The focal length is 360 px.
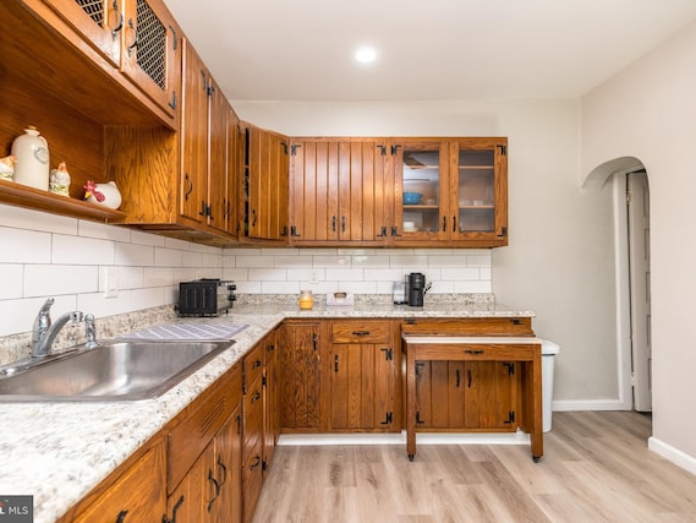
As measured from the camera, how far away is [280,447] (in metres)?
2.47

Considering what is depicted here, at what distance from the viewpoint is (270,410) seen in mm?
2064

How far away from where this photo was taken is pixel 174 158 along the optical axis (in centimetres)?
154

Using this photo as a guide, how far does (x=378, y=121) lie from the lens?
3144 mm

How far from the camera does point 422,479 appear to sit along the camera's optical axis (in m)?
2.08

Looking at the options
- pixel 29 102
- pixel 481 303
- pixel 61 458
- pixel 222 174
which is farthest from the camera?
pixel 481 303

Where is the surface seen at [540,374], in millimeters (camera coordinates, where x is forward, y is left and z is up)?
(2306, -1217, -715)

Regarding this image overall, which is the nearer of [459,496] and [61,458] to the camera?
[61,458]

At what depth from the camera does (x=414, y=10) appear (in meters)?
2.03

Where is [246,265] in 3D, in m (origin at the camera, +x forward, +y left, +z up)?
(3.10, 0.89, -0.03)

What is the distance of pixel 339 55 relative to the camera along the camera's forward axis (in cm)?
246

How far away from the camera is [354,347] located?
2519 mm

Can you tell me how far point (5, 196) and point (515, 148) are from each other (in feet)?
11.0

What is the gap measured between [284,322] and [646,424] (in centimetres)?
290

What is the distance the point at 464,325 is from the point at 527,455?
0.92 metres

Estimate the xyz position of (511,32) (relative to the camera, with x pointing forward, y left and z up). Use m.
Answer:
(2.25, -1.01, 1.42)

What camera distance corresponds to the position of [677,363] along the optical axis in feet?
7.40

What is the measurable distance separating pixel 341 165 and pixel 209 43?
1.20m

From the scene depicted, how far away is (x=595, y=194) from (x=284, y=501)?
132 inches

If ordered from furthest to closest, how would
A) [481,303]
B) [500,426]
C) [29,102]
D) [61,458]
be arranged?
[481,303]
[500,426]
[29,102]
[61,458]

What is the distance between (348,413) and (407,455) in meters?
0.47

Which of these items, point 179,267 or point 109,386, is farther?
point 179,267

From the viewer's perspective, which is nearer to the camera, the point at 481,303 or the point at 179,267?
the point at 179,267
